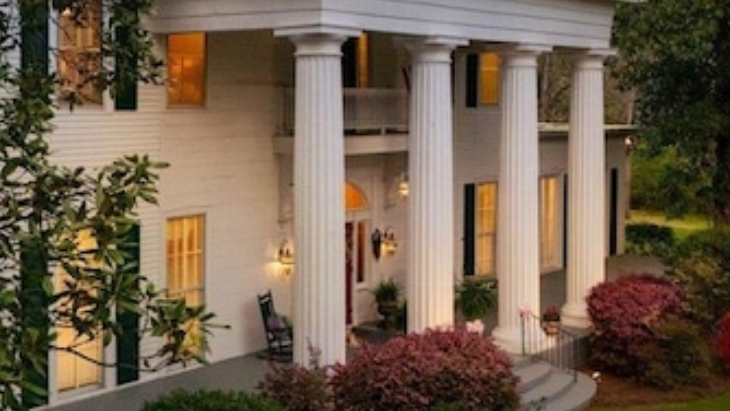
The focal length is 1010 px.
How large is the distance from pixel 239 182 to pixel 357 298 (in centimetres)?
404

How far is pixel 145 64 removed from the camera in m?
9.15

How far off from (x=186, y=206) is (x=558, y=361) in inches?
276

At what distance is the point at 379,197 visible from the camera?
799 inches

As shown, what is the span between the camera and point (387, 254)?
20574mm

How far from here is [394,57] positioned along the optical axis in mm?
19998

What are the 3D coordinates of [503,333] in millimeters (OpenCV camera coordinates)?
(2406, 2207, 17682)

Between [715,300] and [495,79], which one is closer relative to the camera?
[715,300]

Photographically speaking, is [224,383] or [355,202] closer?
[224,383]

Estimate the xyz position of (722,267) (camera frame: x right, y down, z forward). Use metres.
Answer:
(7.15, 1.24, 20.30)

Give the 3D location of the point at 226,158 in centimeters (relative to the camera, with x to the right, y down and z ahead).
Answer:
(-230, -78, 1677)

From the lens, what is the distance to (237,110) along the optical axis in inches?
666

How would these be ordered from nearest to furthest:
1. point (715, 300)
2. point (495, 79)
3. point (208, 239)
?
point (208, 239), point (715, 300), point (495, 79)

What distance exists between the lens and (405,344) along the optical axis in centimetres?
1323

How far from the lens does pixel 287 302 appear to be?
1829 centimetres

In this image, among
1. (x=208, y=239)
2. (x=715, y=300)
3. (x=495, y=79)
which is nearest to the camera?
(x=208, y=239)

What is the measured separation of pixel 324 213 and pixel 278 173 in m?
4.12

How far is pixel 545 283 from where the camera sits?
2454 cm

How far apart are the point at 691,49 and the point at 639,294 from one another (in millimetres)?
7166

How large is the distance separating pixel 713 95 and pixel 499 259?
29.4ft

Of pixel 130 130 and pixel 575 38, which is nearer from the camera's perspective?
pixel 130 130

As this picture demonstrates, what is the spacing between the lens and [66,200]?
21.6 ft

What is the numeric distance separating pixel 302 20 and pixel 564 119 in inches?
1508
